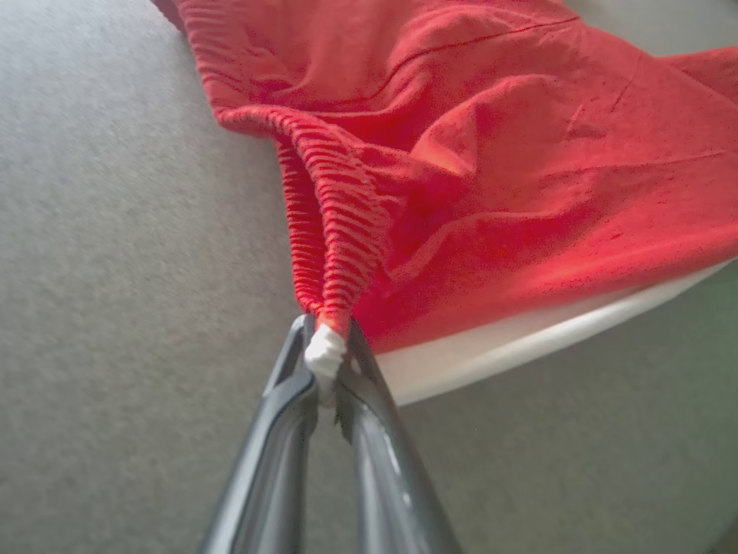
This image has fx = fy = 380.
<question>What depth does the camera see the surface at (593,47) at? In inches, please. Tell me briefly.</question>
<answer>From where the picture was taken, the surface at (593,47) is about 8.9 inches away.</answer>
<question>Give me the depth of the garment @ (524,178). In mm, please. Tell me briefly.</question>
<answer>In camera coordinates, the garment @ (524,178) has a depth of 183 millimeters.</answer>
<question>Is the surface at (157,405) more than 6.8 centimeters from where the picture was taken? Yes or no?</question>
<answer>Yes</answer>
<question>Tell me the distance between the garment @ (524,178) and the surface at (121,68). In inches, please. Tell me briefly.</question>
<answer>Between the garment @ (524,178) and the surface at (121,68), the distance is 7.0 inches.</answer>
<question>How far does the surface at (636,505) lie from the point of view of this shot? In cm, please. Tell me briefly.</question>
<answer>The camera sees the surface at (636,505) at a depth of 15.4 centimeters.</answer>
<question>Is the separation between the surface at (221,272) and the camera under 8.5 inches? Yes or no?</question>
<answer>Yes</answer>
